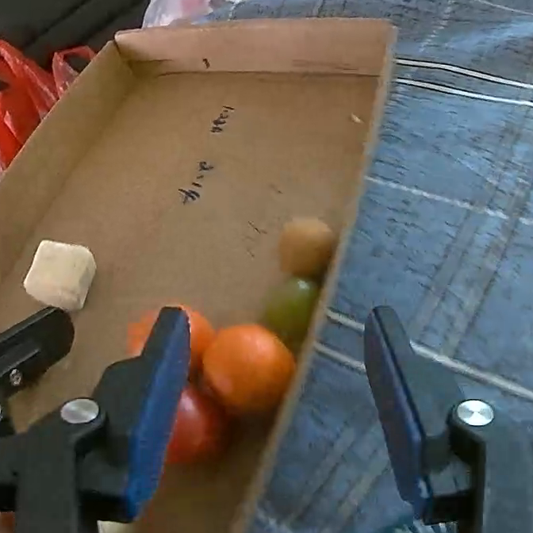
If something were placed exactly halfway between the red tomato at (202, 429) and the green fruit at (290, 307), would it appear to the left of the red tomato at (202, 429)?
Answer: no
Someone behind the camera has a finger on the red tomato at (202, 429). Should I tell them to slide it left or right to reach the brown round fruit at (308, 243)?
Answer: right
